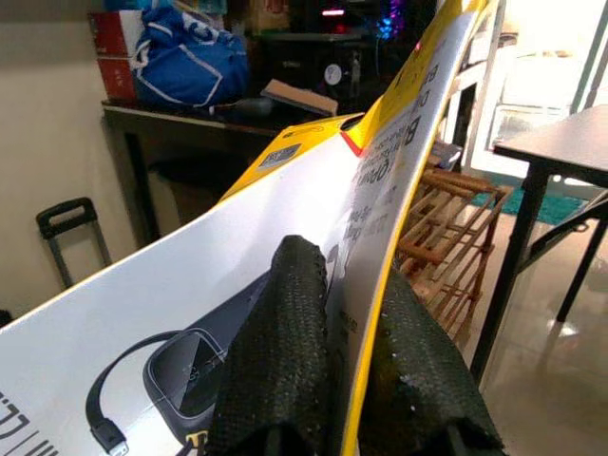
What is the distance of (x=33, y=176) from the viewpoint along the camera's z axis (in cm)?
93.0

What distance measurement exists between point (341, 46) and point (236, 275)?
98.3 cm

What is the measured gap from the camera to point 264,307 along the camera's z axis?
0.07 meters

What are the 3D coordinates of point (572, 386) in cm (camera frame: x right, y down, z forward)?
(64.9, 39.9, 92.5)

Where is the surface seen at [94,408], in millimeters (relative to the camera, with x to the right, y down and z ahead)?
(-55, 49, 100)

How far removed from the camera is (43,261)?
987 millimetres

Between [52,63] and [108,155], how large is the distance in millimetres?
253

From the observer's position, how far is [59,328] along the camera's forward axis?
9.1 centimetres

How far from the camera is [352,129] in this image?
145 mm

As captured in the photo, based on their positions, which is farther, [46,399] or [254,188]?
[254,188]

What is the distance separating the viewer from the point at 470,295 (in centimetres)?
107.5

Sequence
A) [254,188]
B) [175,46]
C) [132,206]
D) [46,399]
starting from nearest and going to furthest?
1. [46,399]
2. [254,188]
3. [175,46]
4. [132,206]

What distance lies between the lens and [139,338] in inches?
4.07

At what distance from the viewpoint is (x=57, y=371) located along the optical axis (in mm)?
93

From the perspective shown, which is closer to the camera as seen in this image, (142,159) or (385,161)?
(385,161)

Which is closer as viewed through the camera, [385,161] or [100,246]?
[385,161]

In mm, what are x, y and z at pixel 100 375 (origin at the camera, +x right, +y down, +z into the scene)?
(-53, 40, 99)

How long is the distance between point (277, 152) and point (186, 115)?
0.77 metres

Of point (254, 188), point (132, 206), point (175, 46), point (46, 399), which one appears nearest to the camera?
point (46, 399)

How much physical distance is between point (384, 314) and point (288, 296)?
0.02 m

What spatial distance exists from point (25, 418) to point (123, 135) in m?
1.04

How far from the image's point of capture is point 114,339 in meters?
0.10

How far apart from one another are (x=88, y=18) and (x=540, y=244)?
115.8 centimetres
